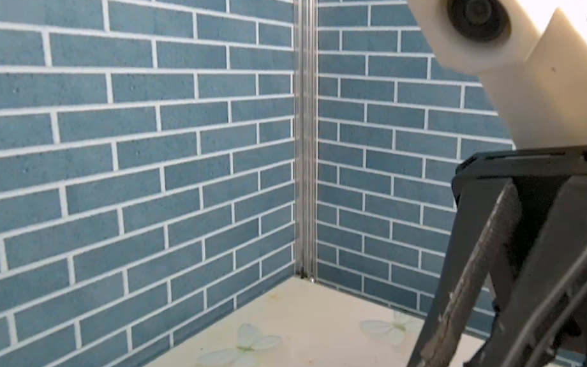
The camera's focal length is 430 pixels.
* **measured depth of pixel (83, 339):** 64.2 cm.
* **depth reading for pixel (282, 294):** 83.9 cm.
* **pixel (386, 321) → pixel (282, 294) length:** 20.9 cm.
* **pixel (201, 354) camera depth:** 69.4 cm.
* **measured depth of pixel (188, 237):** 73.5 cm.
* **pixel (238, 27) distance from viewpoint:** 73.6 cm.
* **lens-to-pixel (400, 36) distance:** 71.7 cm.
